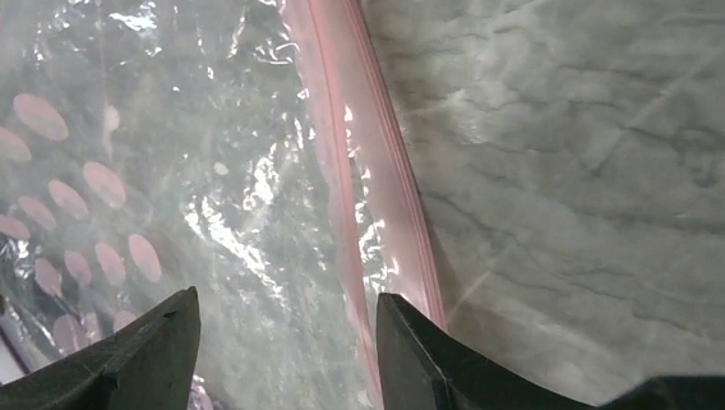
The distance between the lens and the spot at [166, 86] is 0.225 metres.
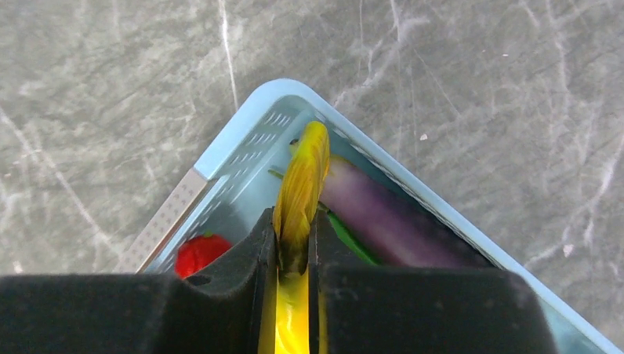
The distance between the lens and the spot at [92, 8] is 0.238 metres.
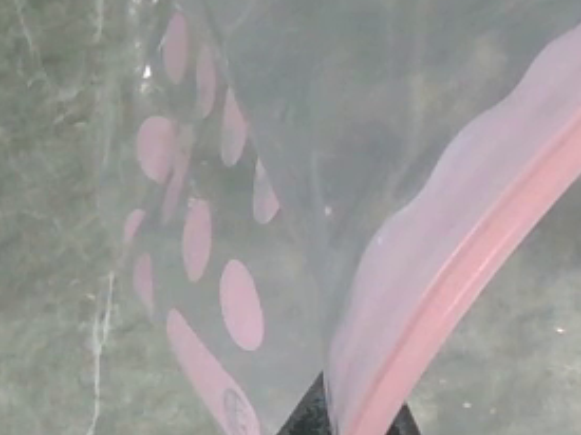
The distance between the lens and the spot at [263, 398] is 0.421 metres.
